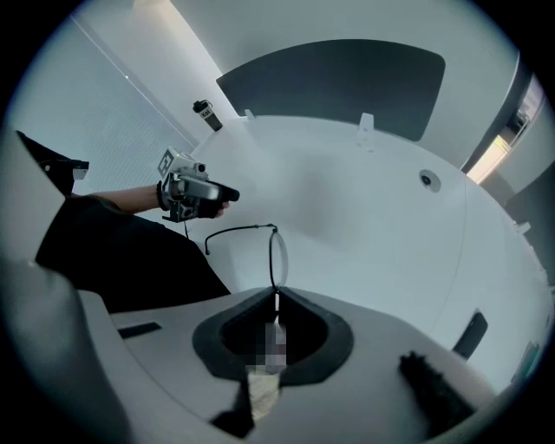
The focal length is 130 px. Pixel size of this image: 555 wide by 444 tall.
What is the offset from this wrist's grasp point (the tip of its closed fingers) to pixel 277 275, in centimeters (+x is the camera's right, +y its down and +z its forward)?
(0.6, 6.1, 15.2)

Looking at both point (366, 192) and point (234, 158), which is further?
point (234, 158)

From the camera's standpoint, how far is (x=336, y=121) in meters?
0.36

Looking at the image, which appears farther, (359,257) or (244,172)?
(244,172)

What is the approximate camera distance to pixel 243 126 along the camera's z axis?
1.766 feet

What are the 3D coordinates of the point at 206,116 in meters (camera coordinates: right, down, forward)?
(-0.384, -0.558, 0.540)

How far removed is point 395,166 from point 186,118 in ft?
3.10

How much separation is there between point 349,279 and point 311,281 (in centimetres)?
7.0

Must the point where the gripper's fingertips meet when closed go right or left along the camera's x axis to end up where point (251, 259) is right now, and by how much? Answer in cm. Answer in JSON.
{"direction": "left", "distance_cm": 5.6}

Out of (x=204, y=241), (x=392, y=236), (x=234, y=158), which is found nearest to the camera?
(x=392, y=236)

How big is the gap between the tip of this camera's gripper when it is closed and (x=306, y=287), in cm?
15.9

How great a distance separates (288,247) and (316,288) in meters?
0.10

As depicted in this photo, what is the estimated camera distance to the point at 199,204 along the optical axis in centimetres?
27.3

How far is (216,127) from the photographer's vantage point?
61.2 cm

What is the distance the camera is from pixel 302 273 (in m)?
0.24

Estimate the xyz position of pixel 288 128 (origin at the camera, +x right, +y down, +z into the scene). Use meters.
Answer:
(0.036, -0.333, 0.416)

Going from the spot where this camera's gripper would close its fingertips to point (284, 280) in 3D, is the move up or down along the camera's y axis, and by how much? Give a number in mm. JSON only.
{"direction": "down", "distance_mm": 68}

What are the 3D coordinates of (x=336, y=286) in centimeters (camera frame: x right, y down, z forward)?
(10.6, 12.2, 21.5)

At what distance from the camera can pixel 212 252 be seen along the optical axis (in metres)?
0.33

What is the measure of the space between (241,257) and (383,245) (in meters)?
0.31

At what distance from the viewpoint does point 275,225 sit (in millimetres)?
300

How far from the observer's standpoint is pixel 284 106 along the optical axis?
404mm

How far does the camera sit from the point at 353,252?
8.88 inches

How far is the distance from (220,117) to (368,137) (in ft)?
2.60

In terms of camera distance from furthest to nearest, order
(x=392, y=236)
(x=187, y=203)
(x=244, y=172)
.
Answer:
(x=244, y=172), (x=187, y=203), (x=392, y=236)

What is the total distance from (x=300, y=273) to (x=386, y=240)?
182mm

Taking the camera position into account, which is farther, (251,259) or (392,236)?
(251,259)
